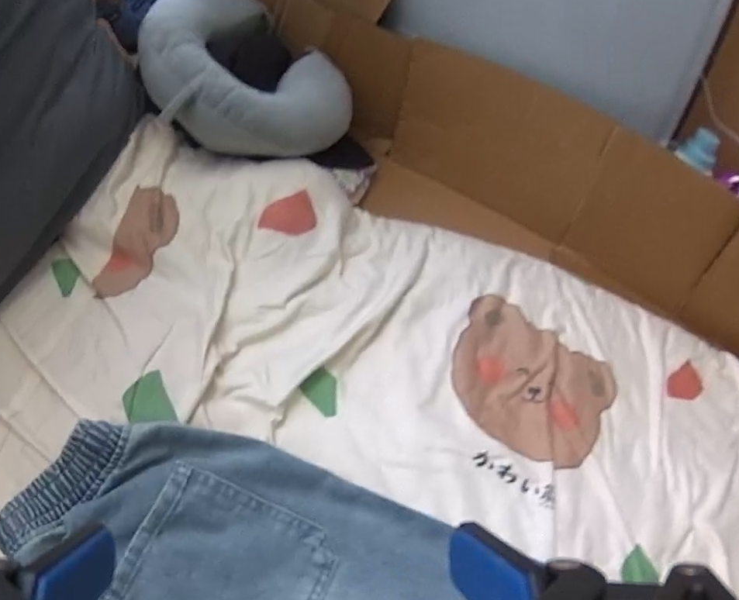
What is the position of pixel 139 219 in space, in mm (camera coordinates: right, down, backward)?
(-267, -101, -640)

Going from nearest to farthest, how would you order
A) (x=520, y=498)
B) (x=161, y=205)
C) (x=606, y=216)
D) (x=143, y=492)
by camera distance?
(x=143, y=492) < (x=520, y=498) < (x=161, y=205) < (x=606, y=216)

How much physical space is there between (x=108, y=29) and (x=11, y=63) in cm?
18.6

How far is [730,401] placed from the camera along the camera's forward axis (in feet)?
2.302

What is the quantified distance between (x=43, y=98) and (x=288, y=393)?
421 millimetres

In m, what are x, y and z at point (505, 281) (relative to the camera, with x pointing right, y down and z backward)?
(0.179, -0.028, -0.744)

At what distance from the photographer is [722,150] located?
85.6 centimetres

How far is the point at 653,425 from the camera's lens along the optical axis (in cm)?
64.7

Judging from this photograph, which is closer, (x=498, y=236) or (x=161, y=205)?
(x=161, y=205)

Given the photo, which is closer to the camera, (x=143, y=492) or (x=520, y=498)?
(x=143, y=492)

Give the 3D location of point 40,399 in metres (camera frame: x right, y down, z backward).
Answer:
(-0.330, 0.093, -0.508)

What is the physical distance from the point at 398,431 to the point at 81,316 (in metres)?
0.366

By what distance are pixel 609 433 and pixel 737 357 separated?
0.320 m

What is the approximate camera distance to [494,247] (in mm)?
783

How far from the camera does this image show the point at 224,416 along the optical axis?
54.3 cm

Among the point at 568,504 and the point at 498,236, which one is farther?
the point at 498,236

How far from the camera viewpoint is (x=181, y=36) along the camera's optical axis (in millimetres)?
634

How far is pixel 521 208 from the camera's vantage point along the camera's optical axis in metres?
0.855

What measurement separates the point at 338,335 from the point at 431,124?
403mm

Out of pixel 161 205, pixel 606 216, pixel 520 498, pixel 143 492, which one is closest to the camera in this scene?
pixel 143 492

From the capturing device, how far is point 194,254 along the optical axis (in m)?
0.638

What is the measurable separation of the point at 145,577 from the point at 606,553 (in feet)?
1.497

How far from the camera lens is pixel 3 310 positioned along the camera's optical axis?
1.867 ft
